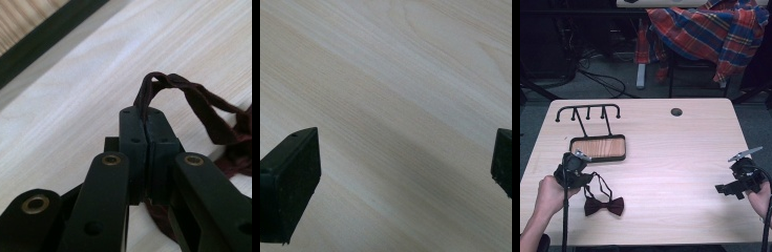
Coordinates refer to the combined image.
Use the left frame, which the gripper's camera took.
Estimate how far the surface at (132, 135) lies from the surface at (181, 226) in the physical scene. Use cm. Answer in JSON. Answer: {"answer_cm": 3.7}
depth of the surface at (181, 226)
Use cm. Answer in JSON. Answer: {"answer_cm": 7.4}
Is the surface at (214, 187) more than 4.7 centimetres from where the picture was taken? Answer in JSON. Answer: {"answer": true}
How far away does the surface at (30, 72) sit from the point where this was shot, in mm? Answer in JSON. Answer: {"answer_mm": 186}
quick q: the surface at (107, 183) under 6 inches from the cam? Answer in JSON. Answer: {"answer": true}
